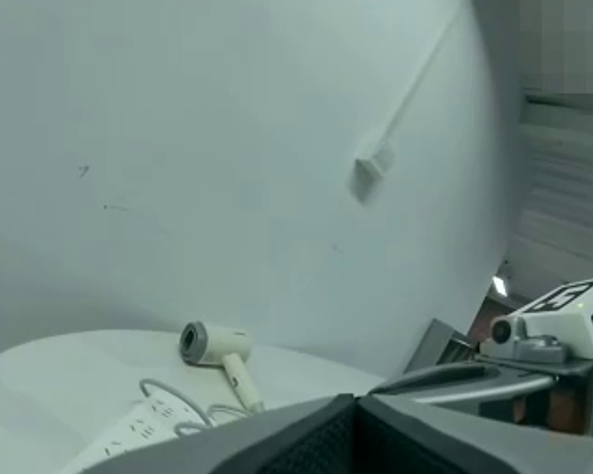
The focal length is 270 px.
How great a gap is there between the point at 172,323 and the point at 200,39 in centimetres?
51.4

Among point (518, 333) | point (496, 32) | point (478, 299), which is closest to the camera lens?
point (518, 333)

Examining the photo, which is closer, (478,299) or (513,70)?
(513,70)

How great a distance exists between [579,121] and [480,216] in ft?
2.969

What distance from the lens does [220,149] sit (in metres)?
0.505

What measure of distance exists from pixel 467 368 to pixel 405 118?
30.38 inches

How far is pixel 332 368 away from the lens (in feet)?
2.425

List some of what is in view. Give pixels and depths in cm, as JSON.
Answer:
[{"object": "dryer", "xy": [215, 348], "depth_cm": 45.2}, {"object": "plain white wall", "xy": [140, 77], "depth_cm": 39.6}]

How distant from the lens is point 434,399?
0.348ft

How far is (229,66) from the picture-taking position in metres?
0.467

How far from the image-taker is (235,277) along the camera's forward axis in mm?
594

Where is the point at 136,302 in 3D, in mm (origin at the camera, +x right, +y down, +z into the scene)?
(-297, 113, 483)

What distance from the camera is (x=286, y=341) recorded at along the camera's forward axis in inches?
28.85

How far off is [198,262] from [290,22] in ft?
1.643

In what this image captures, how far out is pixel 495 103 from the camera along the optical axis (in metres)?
1.068

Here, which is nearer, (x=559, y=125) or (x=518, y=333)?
(x=518, y=333)

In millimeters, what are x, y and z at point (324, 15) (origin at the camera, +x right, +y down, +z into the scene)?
(40, -478, 520)

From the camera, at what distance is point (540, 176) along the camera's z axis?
6.093ft
